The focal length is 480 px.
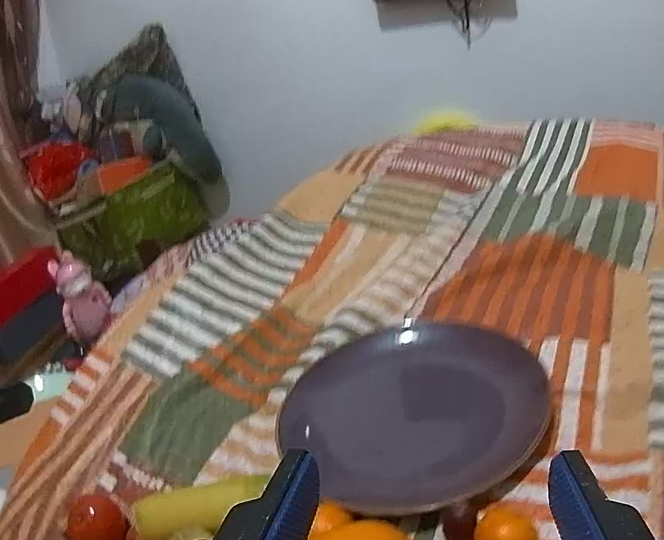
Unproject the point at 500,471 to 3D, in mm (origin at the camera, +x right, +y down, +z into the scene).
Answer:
(93, 112, 238)

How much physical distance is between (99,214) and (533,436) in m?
1.59

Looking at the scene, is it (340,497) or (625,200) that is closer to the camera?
(340,497)

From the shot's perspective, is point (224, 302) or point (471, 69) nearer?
point (224, 302)

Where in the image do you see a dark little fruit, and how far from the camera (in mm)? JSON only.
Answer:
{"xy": [462, 522], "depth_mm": 220}

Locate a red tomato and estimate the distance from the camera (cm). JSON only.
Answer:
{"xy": [96, 524], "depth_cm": 27.6}

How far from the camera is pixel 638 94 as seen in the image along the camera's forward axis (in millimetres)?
1133

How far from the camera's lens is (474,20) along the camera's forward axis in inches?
48.70

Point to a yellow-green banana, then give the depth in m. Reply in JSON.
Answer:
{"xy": [190, 505], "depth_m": 0.268}

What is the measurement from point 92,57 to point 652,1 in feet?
6.83

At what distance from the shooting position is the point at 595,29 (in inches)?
43.27

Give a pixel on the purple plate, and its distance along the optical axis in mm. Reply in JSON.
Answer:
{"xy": [422, 413], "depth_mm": 324}

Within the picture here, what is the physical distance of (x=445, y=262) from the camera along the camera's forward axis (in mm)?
501

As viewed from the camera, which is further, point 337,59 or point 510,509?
point 337,59

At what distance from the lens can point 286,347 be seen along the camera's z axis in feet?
1.50

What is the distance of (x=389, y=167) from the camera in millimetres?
702

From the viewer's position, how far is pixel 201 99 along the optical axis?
5.576 feet

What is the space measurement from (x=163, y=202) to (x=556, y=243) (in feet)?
4.87

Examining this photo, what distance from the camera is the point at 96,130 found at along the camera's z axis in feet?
5.37

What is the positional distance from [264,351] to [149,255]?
98.8 cm

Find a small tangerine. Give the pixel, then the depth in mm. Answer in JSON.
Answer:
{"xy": [507, 536], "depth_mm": 195}

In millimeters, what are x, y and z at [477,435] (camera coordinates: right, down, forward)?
(94, 107, 287)
